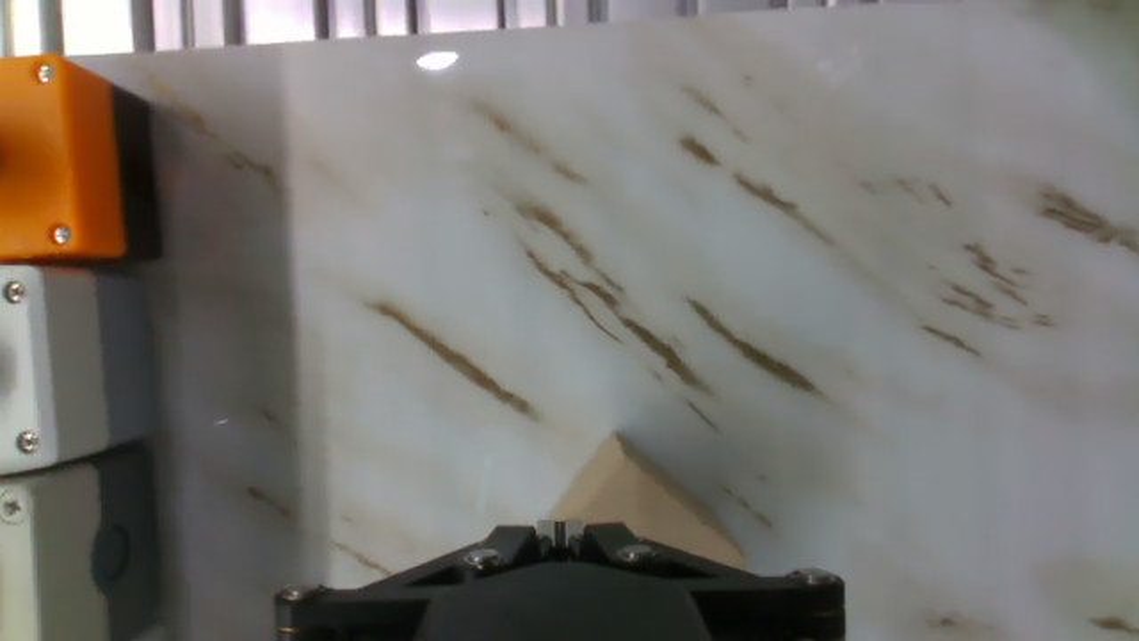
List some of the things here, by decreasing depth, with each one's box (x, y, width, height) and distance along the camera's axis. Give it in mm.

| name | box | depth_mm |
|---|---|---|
| grey plastic box | [0, 265, 158, 210] | 297 |
| beige wooden block | [552, 434, 194, 134] | 295 |
| orange plastic box | [0, 55, 160, 207] | 291 |

